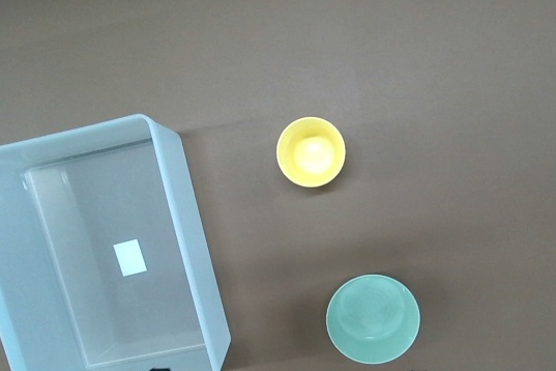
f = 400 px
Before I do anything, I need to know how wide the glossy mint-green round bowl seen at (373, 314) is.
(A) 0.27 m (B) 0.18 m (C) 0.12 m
(C)
